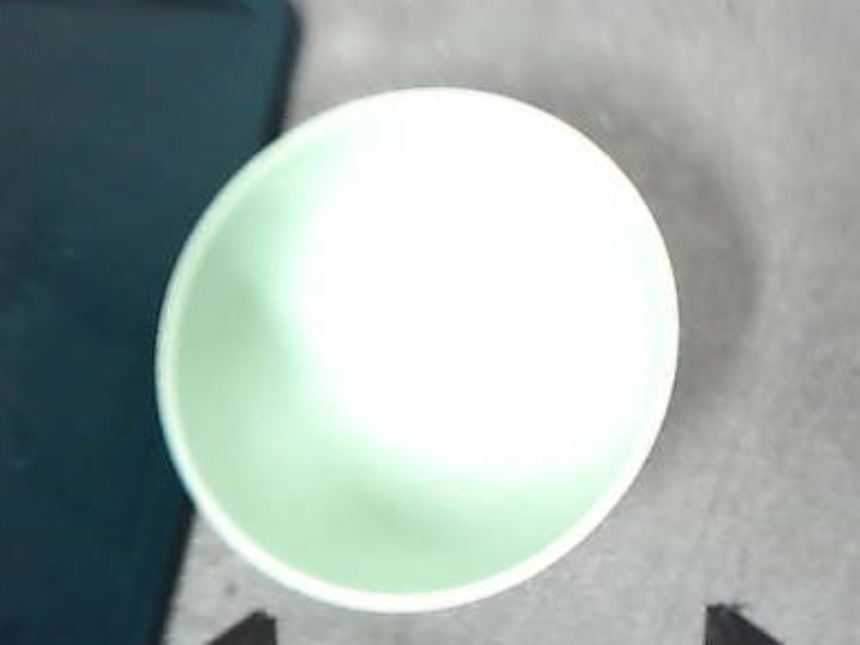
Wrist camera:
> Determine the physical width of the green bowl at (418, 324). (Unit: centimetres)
Looks like 13.8 centimetres.
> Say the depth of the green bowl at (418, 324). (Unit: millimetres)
The camera is 316 millimetres from the green bowl at (418, 324).
